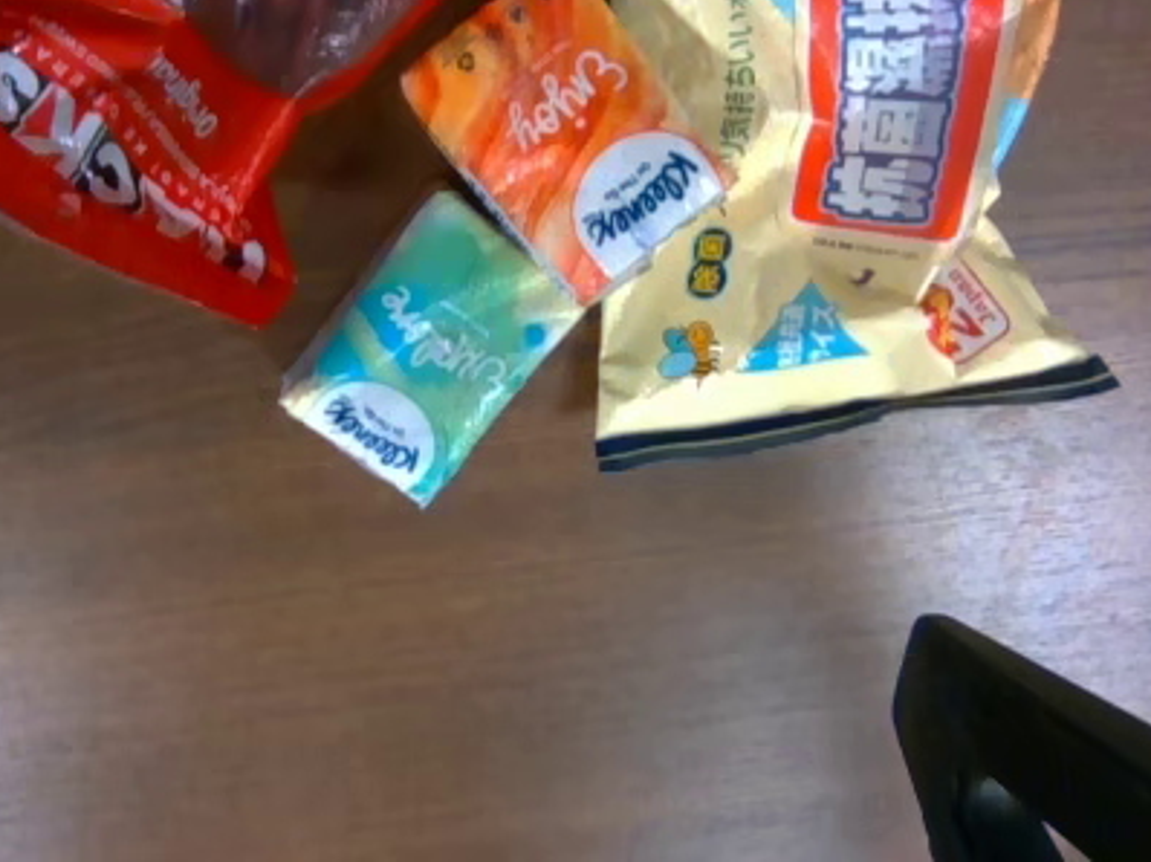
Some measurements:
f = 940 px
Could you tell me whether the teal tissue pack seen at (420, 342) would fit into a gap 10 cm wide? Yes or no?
yes
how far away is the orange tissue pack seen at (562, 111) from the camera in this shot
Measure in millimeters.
225
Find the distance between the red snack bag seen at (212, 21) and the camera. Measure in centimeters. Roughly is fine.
22
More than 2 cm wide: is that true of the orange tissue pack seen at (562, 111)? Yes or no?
yes
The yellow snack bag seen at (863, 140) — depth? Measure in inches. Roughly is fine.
10
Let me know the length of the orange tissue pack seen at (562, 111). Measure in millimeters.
74
